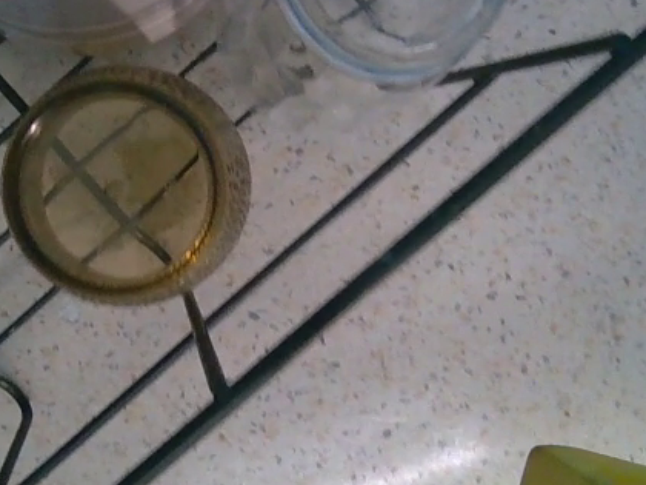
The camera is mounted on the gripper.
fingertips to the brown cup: 15.6 centimetres
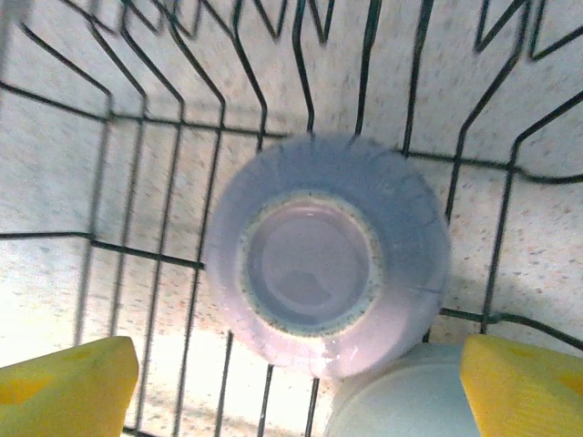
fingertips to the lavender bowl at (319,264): 3.5 centimetres
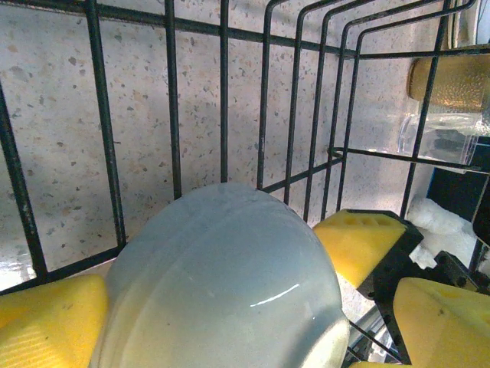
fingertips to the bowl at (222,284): 1.1 centimetres
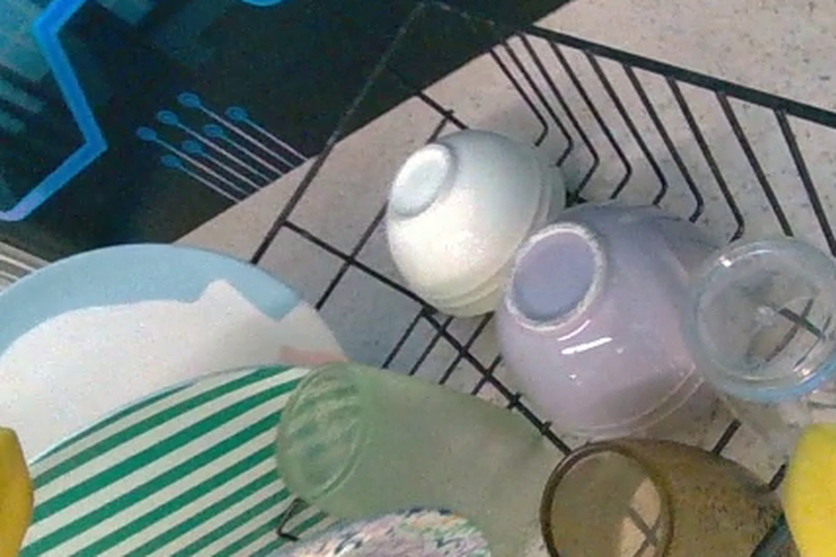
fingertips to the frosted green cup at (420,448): 22.7 centimetres
